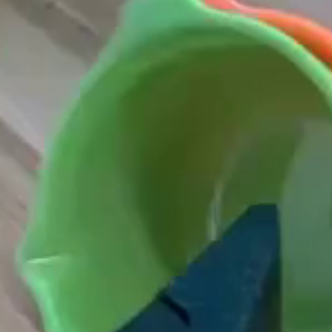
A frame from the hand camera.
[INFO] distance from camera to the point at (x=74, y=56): 24.0 cm
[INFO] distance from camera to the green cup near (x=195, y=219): 17.0 cm
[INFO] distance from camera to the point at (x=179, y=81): 15.3 cm
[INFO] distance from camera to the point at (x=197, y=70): 15.0 cm
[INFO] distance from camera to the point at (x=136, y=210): 16.8 cm
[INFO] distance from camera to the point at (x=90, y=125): 15.8 cm
